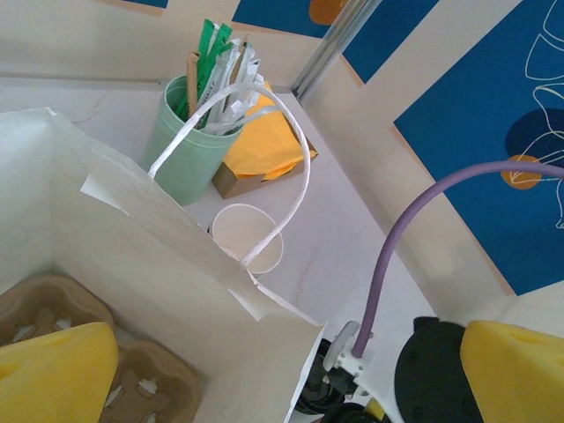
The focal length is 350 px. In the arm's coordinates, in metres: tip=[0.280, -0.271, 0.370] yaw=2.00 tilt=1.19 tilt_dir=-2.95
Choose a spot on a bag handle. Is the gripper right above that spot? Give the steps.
Bag handle: at (265, 242)
Where the gripper would land: below the picture
Gap right in the picture: about 0.029 m
Gap up in the picture: about 0.082 m
Picture right, in the arm's axes = (cos(yaw), sin(yaw)) = (cos(2.00), sin(2.00)) = (-0.416, 0.909)
Picture up, in the arm's axes = (-sin(yaw), cos(yaw)) = (-0.909, -0.416)
Move = gap right * picture right + gap up * picture up = 0.029 * (-0.416, 0.909) + 0.082 * (-0.909, -0.416) = (-0.087, -0.008) m
Target = tip + move = (0.280, -0.271) + (-0.087, -0.008) = (0.193, -0.279) m
Length of the move = sqrt((-0.087)^2 + (-0.008)^2) = 0.087 m
Lined up (within 0.02 m)? 0.087 >= 0.02, so no
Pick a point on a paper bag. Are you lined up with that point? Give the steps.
Paper bag: at (85, 215)
Where the gripper would land: below the picture
Gap right in the picture: about -0.077 m
Gap up in the picture: about 0.131 m
Picture right, in the arm's axes = (cos(yaw), sin(yaw)) = (cos(2.00), sin(2.00)) = (-0.416, 0.909)
Picture up, in the arm's axes = (-sin(yaw), cos(yaw)) = (-0.909, -0.416)
Move = gap right * picture right + gap up * picture up = -0.077 * (-0.416, 0.909) + 0.131 * (-0.909, -0.416) = (-0.087, -0.124) m
Target = tip + move = (0.280, -0.271) + (-0.087, -0.124) = (0.193, -0.395) m
Length of the move = sqrt((-0.087)^2 + (-0.124)^2) = 0.151 m
Lined up (within 0.02 m)? 0.151 >= 0.02, so no
